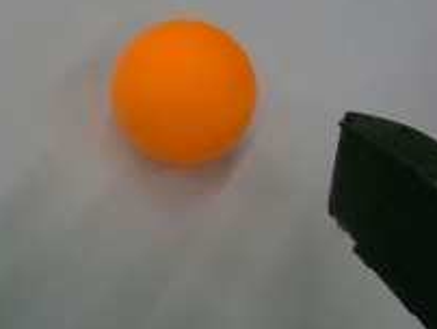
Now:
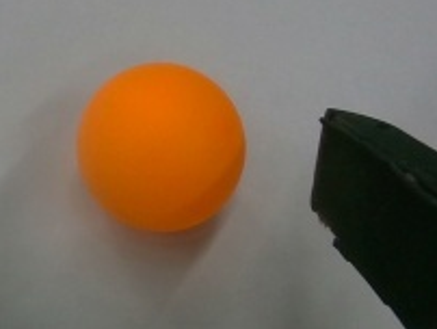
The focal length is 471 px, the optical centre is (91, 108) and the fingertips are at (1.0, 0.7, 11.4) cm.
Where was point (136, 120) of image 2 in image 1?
[164, 68]
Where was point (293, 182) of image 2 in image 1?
[300, 130]
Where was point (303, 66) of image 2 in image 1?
[310, 32]
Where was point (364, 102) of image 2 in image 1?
[366, 66]
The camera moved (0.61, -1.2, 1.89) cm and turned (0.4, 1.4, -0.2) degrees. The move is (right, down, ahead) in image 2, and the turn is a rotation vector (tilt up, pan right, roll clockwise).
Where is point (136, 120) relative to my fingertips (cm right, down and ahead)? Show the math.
Match in image 1: (164, 68)
Lens distortion: small
With the camera's turn undone = (164, 68) rotated by (-0.4, -1.4, 0.2) degrees = (152, 72)
Disparity in y = 72 - 120 = -48 px
Pixels from centre = 72 - 108 = -36 px
Depth = (focal length · move down - pixels from centre · move ahead) / disparity = (471 · (-1.2) - (-36) · 1.89) / (-48) = (-565.2 - (-68.04)) / (-48) = -497.16 / (-48) = 10.4 cm
Right of the camera = (x - centre x) · depth / focal length = (136 - 91) · 10.4 / 471 = 1.0 cm
Down from the camera = (y - centre y) · depth / focal length = (120 - 108) · 10.4 / 471 = 0.3 cm
Offset = (right, down, depth) - fingertips = (1.0, 0.3, 10.4) - (1.0, 0.7, 11.4) = (0.0, -0.4, -1.0) cm
Is that point where the fingertips would close? yes
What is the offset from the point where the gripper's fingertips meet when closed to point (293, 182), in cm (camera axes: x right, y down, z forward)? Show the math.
Match in image 1: (300, 130)
Lens distortion: small
With the camera's turn undone = (300, 130) rotated by (-0.4, -1.4, 0.2) degrees = (286, 134)
Disparity in y = 134 - 182 = -48 px
Pixels from centre = 134 - 108 = 26 px
Depth = (focal length · move down - pixels from centre · move ahead) / disparity = (471 · (-1.2) - 26 · 1.89) / (-48) = (-565.2 - 49.14) / (-48) = -614.34 / (-48) = 12.8 cm
Right of the camera = (x - centre x) · depth / focal length = (293 - 91) · 12.8 / 471 = 5.5 cm
Down from the camera = (y - centre y) · depth / focal length = (182 - 108) · 12.8 / 471 = 2.0 cm
Offset = (right, down, depth) - fingertips = (5.5, 2.0, 12.8) - (1.0, 0.7, 11.4) = (4.5, 1.3, 1.4) cm
Is that point where the fingertips would close? maybe
